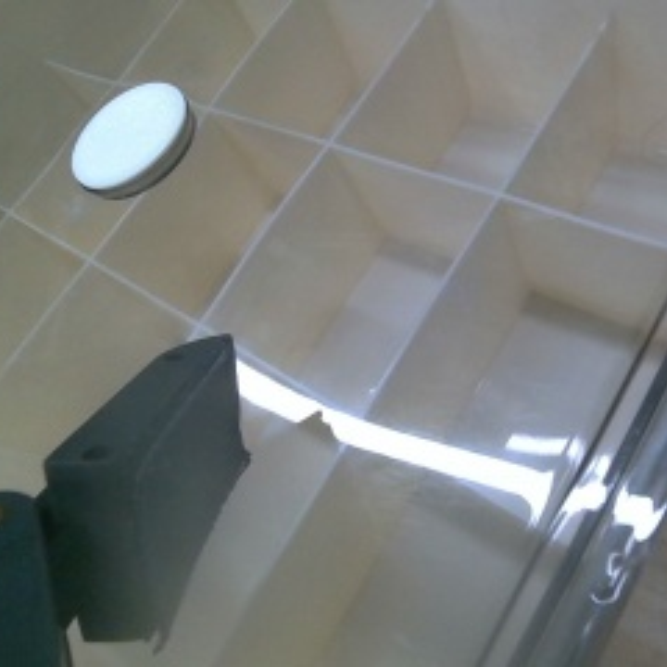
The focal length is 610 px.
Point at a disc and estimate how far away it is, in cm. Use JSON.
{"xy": [132, 134], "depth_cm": 15.2}
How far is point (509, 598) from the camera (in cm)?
15.3
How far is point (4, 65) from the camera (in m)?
0.242
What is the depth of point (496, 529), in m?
0.161
